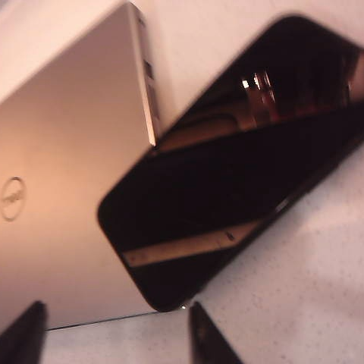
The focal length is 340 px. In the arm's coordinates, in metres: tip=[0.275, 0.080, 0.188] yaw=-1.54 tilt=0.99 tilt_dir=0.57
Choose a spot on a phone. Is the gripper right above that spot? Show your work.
Phone: at (246, 151)
Where the gripper would land: (270, 297)
Offset right in the picture ≈ 0.001 m
Offset up in the picture ≈ 0.073 m
Picture right, in the arm's axes = (cos(yaw), sin(yaw)) = (cos(-1.54), sin(-1.54)) = (0.031, -1.000)
Picture up, in the arm's axes = (-sin(yaw), cos(yaw)) = (1.000, 0.031)
Move = offset right × picture right + offset up × picture up = 0.001 × (0.031, -1.000) + 0.073 × (1.000, 0.031) = (0.073, 0.001) m
Goal = tip + move = (0.275, 0.080) + (0.073, 0.001) = (0.348, 0.081) m
Length of the move = √(0.073² + 0.001²) = 0.073 m
Lined up (within 0.02 m)? 0.073 ≥ 0.02, so no
